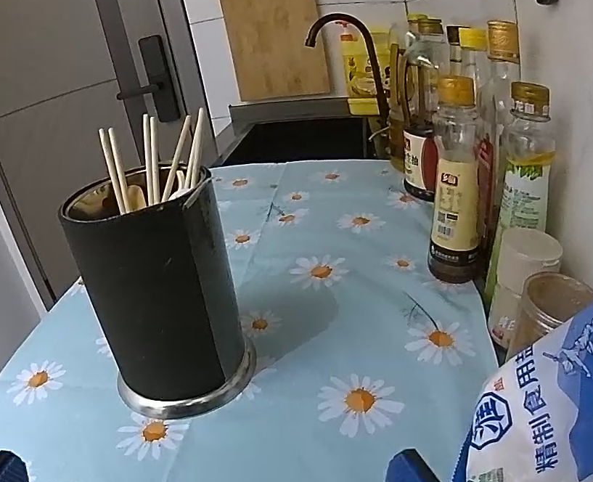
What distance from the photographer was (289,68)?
1.188m

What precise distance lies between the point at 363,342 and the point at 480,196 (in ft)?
0.600

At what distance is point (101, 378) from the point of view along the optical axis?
351mm

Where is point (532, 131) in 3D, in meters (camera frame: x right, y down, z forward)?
(0.194, -0.096, 0.320)

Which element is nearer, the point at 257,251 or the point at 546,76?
the point at 546,76

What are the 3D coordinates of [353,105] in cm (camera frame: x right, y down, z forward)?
(16.5, -36.9, 117.2)

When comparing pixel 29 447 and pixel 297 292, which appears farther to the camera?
pixel 297 292

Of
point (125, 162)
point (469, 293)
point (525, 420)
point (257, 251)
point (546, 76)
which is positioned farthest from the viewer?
point (125, 162)

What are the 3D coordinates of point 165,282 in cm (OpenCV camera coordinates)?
(-8.1, 2.5, 26.8)

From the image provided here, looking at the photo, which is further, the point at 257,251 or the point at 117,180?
the point at 257,251

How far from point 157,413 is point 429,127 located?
19.66 inches

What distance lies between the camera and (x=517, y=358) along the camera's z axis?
25.7cm

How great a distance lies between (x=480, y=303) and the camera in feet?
1.293

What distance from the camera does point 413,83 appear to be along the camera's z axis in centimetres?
59.0

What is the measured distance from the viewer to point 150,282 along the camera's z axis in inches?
10.39

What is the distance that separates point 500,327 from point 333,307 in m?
0.158

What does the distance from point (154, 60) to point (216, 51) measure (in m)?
0.195

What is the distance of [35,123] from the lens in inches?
53.28

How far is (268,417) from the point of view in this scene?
0.994 ft

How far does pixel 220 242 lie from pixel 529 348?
218 mm

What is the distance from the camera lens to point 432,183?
610 millimetres

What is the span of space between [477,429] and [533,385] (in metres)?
0.048

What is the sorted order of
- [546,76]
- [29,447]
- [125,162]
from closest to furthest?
[29,447], [546,76], [125,162]
